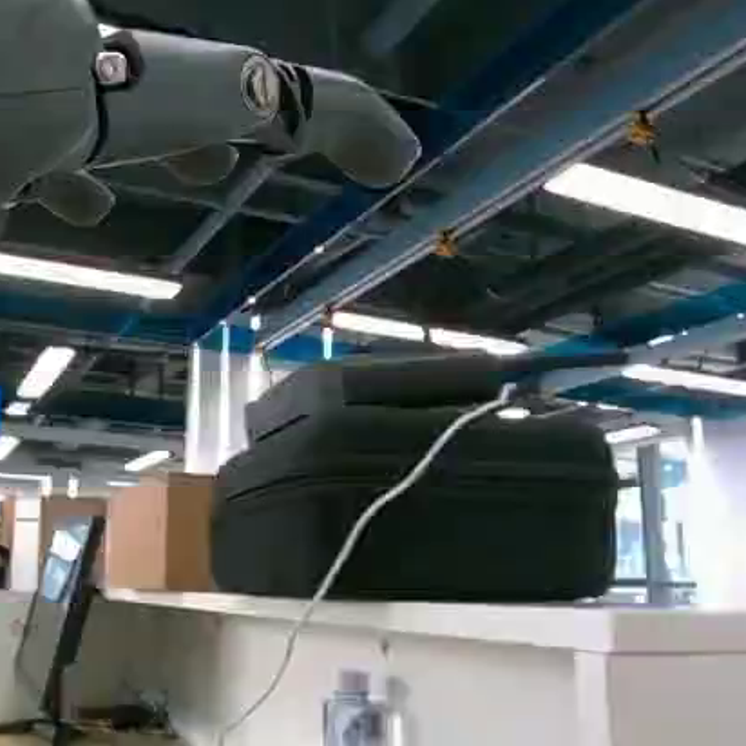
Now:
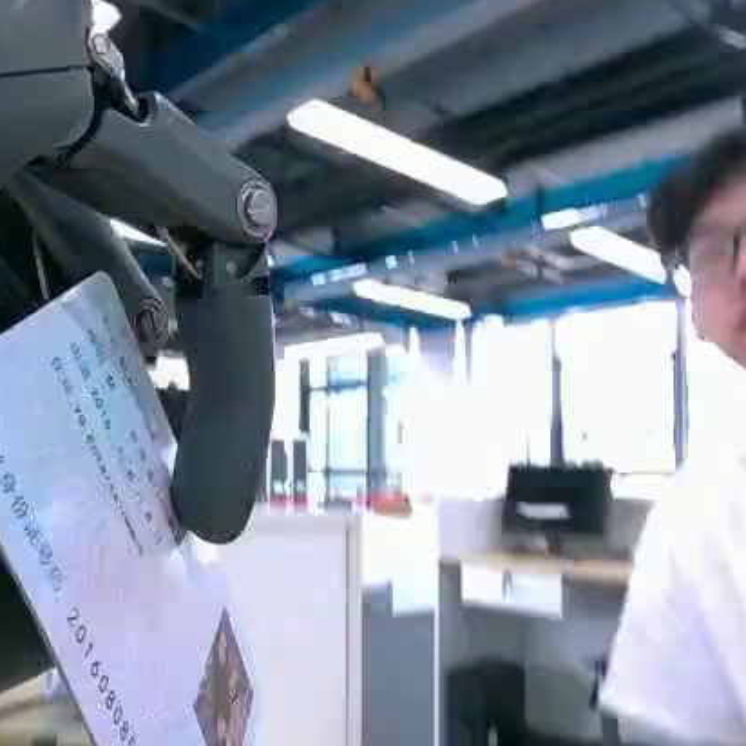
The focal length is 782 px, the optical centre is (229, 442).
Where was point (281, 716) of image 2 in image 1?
out of view
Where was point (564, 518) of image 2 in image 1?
out of view
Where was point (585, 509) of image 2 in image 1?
out of view
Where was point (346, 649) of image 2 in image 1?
out of view
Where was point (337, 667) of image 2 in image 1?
out of view
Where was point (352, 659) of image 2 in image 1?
out of view
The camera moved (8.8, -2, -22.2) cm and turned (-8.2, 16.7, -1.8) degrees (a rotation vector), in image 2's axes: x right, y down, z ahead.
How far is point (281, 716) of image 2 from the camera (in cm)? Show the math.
Same point in image 1: out of view, so can't triangulate
Estimated depth ≈ 59.7 cm
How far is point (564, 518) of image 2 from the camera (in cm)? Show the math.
Same point in image 1: out of view, so can't triangulate
Estimated depth ≈ 261.3 cm
